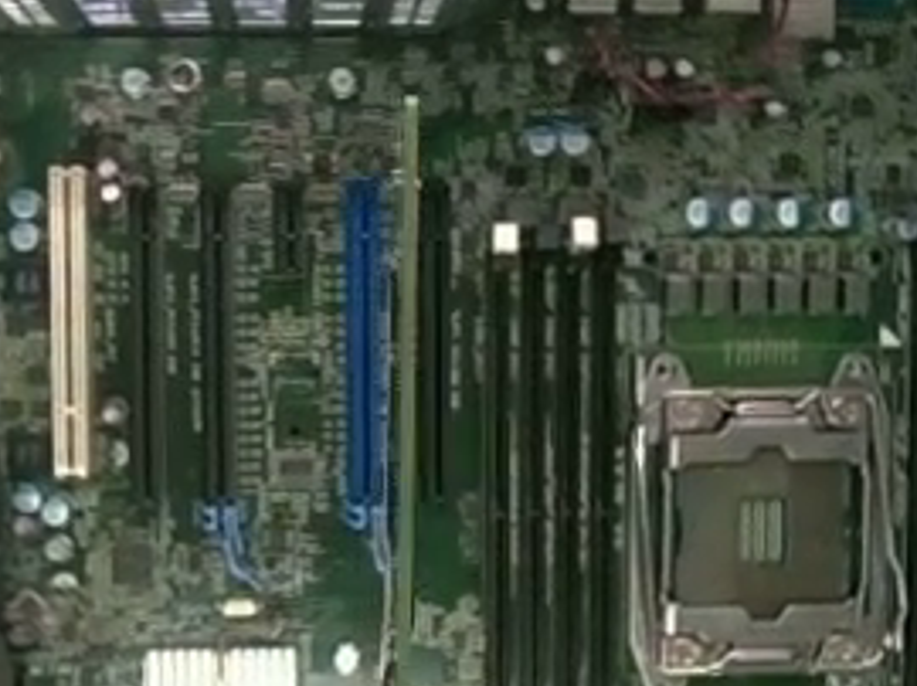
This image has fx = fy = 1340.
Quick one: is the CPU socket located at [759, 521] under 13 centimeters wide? Yes
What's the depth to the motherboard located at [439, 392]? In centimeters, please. 38.1 centimeters
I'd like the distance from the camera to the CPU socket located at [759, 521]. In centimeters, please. 38.8 centimeters
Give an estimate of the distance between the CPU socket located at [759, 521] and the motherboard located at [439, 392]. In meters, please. 0.101 meters
